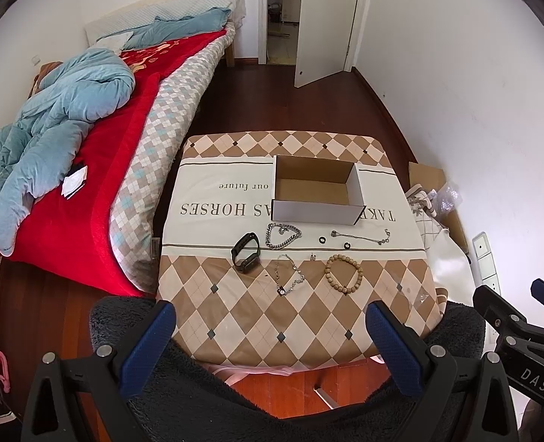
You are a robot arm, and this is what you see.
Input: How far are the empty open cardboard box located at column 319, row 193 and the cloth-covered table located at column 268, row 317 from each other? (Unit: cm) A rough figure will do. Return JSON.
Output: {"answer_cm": 29}
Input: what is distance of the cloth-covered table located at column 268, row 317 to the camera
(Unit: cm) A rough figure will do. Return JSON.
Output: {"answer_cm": 37}
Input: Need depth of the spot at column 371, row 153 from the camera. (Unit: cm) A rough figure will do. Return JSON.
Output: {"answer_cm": 59}
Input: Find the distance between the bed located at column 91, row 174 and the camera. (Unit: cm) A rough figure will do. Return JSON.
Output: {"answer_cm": 46}
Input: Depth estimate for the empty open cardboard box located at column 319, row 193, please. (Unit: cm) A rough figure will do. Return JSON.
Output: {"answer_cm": 51}
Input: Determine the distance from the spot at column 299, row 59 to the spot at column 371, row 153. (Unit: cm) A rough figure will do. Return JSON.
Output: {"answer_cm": 131}
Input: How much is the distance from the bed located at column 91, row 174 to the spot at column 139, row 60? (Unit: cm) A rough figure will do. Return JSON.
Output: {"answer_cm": 114}
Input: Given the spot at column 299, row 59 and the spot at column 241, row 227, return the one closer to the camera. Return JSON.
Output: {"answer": "spot at column 241, row 227"}
